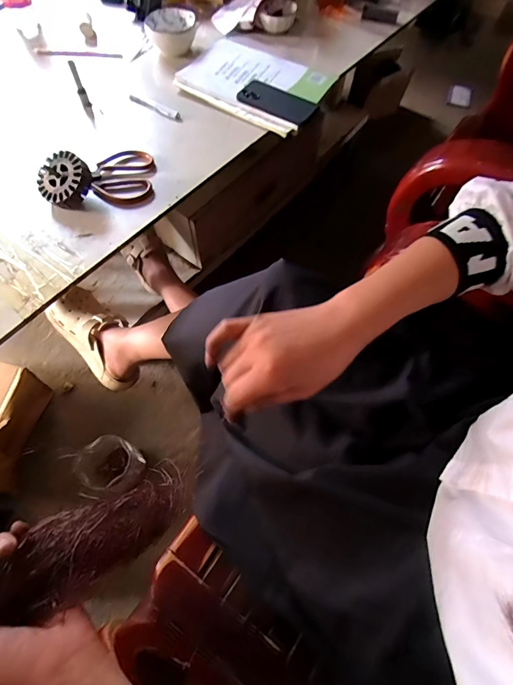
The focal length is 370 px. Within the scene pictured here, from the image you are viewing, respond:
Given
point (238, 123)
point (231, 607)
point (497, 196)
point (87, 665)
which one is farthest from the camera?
point (238, 123)

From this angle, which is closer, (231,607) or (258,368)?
(258,368)

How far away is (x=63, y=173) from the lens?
596 mm

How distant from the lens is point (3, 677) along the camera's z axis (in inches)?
8.05

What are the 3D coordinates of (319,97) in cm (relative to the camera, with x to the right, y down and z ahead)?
(13.0, -50.8, 76.4)

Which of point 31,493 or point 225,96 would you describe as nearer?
point 225,96

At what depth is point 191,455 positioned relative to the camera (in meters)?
0.861

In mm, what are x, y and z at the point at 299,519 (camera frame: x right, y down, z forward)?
(54, 222, 462)

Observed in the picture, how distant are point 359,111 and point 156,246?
90.6 centimetres

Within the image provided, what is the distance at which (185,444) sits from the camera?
89.1 cm

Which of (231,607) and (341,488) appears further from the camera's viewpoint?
(231,607)

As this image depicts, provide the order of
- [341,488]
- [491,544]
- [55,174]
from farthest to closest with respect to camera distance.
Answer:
[55,174]
[341,488]
[491,544]

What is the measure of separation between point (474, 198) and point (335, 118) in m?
1.059

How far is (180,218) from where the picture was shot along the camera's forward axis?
87.0cm

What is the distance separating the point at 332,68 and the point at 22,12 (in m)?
0.741

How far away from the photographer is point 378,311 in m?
0.307

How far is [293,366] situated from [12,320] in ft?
1.449

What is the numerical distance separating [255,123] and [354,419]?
61.1 centimetres

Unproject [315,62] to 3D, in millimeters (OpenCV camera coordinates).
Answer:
(147, -701, 921)

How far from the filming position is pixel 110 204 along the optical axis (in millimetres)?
633

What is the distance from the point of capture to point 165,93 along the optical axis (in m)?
0.768

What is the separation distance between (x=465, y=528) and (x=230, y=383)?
221 mm

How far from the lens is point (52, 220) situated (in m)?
0.609
